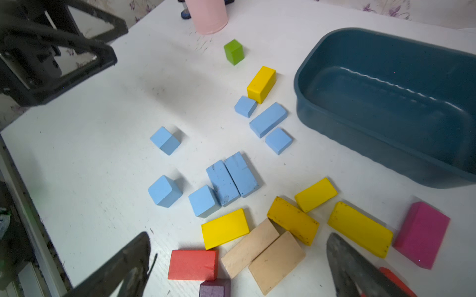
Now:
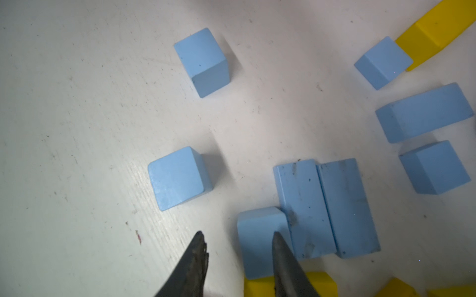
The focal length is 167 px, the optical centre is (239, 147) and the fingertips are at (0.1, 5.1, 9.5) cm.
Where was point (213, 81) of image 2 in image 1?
[170, 146]
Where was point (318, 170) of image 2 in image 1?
[224, 163]
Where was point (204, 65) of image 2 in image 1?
[163, 141]
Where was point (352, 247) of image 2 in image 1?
[245, 189]
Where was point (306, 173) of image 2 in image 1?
[219, 166]
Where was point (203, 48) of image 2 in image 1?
[162, 134]
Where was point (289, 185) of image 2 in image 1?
[212, 175]
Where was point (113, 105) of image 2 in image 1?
[129, 176]
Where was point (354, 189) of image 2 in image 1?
[241, 164]
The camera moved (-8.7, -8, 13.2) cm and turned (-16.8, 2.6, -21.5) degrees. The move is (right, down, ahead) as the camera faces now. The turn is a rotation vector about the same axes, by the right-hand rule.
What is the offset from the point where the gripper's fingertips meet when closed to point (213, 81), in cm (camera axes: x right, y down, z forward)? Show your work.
Same point in image 1: (170, 146)
Lens distortion: small
With the camera's turn undone = (170, 146) rotated by (16.8, -2.6, 21.5) degrees = (171, 66)
Shift in x = 171 - 213 = -42 px
Pixels from centre = 171 - 239 = -68 px
Depth = (focal length · move right - pixels from centre · move ahead) / shift = (167 · (-8.7) - (-68) · 13.2) / (-42) = (-1452.9 - (-897.6)) / (-42) = -555.3 / (-42) = 13.2 cm
Right of the camera ≈ -2.1 cm
Down from the camera ≈ -4.9 cm
Offset = (right, down, depth) - fingertips = (-2.1, -4.9, 13.2) - (0.1, 5.1, 9.5) = (-2.2, -10.0, 3.7) cm
Between the fingers? no
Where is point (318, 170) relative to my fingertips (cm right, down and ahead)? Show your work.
Same point in image 1: (224, 163)
Lens distortion: small
With the camera's turn undone = (224, 163) rotated by (16.8, -2.6, 21.5) degrees = (220, 106)
Shift in x = 220 - 318 = -98 px
Pixels from centre = 220 - 239 = -19 px
Depth = (focal length · move right - pixels from centre · move ahead) / shift = (167 · (-8.7) - (-19) · 13.2) / (-98) = (-1452.9 - (-250.8)) / (-98) = -1202.1 / (-98) = 12.3 cm
Right of the camera = (x - centre x) · depth / focal length = (318 - 239) · 12.3 / 167 = 5.8 cm
Down from the camera = (y - centre y) · depth / focal length = (170 - 147) · 12.3 / 167 = 1.7 cm
Offset = (right, down, depth) - fingertips = (5.8, 1.7, 12.3) - (0.1, 5.1, 9.5) = (5.7, -3.4, 2.8) cm
Between the fingers? no
